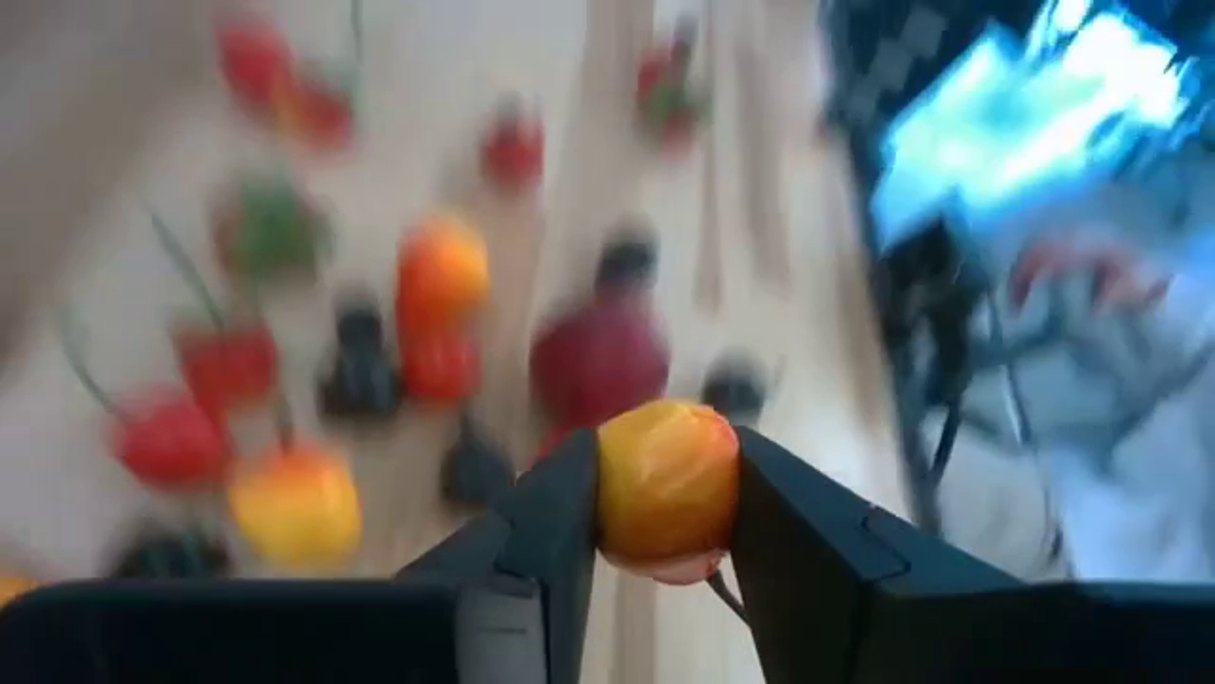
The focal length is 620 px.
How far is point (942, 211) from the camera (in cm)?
31.1
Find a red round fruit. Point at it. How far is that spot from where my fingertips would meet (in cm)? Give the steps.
Where the fingertips would meet: pixel (668, 455), depth ≈ 11.0 cm
Red round fruit: pixel (441, 363), depth ≈ 19.3 cm
Forward = object depth - fingertip depth = 19.3 - 11.0 = 8.3 cm
Right of the fingertips ≈ -6.4 cm
Down from the fingertips ≈ -1.4 cm
Straight-line distance = sqrt(forward^2 + right^2 + down^2) = sqrt(8.3^2 + (-6.4)^2 + (-1.4)^2) = 10.6 cm
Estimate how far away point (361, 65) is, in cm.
25.9
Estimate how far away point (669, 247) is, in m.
0.288
